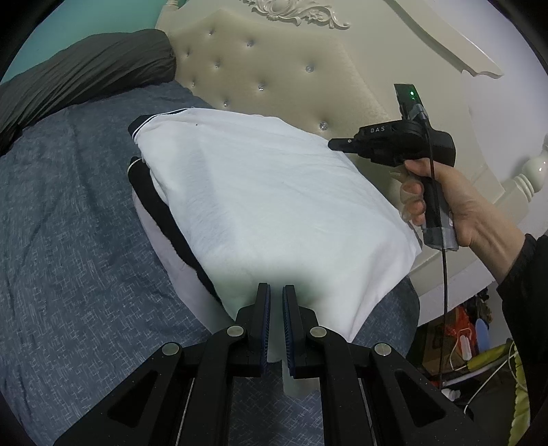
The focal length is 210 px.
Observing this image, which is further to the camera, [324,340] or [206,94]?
[206,94]

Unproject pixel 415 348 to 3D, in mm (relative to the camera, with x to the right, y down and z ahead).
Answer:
(959, 798, 1045)

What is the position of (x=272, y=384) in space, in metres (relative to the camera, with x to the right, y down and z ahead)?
(-0.004, 0.197, 0.220)

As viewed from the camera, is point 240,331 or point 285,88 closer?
point 240,331

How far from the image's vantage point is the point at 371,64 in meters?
0.30

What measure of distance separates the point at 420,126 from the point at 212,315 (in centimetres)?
29.0

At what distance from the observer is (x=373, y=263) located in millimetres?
152

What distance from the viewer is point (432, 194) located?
17.9 centimetres

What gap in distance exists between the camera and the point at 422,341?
1062 millimetres

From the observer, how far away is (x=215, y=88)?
1.749 feet

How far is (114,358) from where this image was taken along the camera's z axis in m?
0.17

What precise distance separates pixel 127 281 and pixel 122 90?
2.261 ft

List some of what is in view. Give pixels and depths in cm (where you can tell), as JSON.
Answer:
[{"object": "cream padded headboard", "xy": [260, 58], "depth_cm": 41.2}, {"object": "dark quilt", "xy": [85, 71]}, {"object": "blue bedspread", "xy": [75, 240]}, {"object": "white shirt", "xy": [260, 191]}]

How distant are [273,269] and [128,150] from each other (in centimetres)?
44.2

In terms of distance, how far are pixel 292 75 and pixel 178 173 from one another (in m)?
0.40

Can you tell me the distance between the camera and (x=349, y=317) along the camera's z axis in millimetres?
127

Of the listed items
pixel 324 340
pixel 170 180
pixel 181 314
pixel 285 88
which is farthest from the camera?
pixel 285 88

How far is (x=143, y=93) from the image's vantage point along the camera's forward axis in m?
0.50
